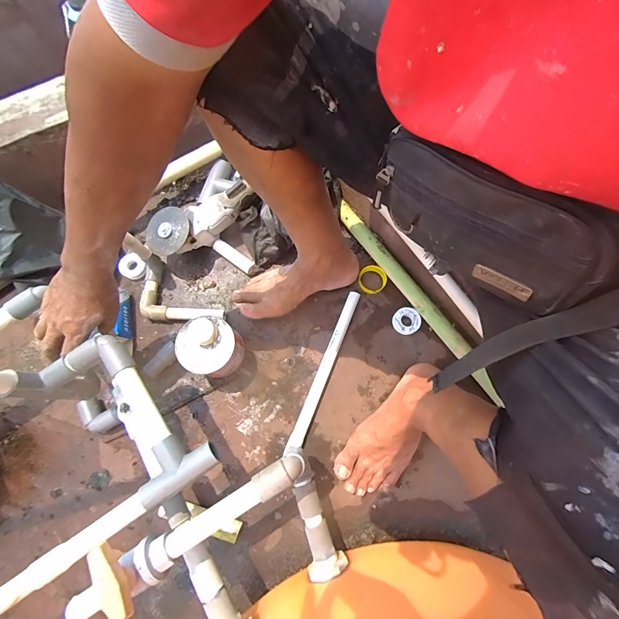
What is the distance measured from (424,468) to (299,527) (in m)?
0.240

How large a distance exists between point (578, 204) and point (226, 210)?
0.557 metres

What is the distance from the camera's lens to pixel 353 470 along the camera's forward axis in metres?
0.551

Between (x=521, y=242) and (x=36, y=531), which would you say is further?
(x=36, y=531)

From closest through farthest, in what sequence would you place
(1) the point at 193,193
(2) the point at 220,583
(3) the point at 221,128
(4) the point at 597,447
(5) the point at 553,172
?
(5) the point at 553,172 < (4) the point at 597,447 < (3) the point at 221,128 < (2) the point at 220,583 < (1) the point at 193,193

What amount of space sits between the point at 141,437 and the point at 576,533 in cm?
50.2

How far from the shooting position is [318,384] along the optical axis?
60.2cm

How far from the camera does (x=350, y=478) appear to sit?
0.548 metres

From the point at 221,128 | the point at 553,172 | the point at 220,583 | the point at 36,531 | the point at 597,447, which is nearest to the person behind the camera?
the point at 553,172

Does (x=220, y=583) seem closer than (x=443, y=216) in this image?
No

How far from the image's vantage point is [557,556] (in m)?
0.200

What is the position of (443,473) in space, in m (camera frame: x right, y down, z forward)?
(0.238, 0.291, 0.572)

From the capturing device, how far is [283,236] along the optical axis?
0.639 metres

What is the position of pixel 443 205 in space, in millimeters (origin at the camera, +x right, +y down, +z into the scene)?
(106, -82, 254)

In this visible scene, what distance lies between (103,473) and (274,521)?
12.30 inches

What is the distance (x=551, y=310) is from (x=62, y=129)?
31.28 inches

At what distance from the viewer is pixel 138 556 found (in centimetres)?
36.8

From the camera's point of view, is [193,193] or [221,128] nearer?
[221,128]

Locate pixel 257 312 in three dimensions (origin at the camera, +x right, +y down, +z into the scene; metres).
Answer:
(-0.096, 0.006, 0.602)

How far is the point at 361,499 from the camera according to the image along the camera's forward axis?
560 mm

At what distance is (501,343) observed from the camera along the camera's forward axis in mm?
275

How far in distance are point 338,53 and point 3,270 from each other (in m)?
0.583

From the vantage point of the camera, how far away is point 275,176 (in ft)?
1.382
